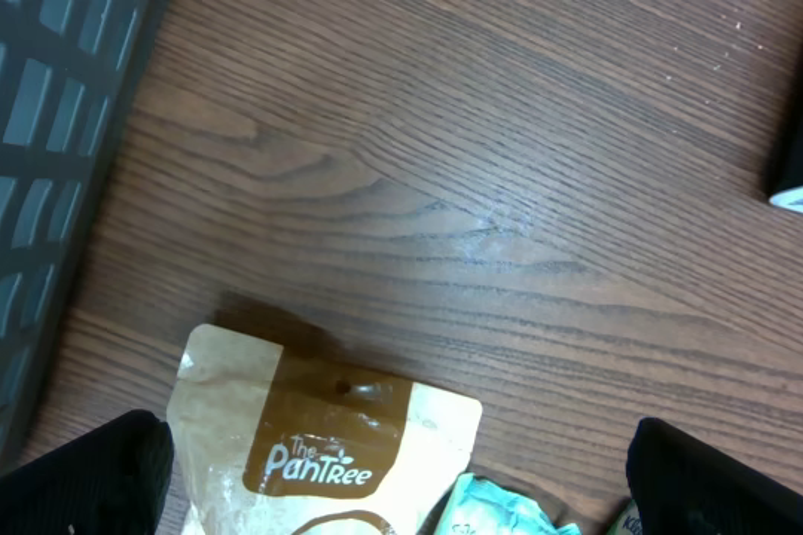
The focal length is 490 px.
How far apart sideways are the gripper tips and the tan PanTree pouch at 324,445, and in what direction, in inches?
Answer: 1.3 inches left.
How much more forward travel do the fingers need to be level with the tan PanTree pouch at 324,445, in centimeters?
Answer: Approx. 9.6 centimeters.
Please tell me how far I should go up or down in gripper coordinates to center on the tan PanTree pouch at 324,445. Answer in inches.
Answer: 4.0 inches down.
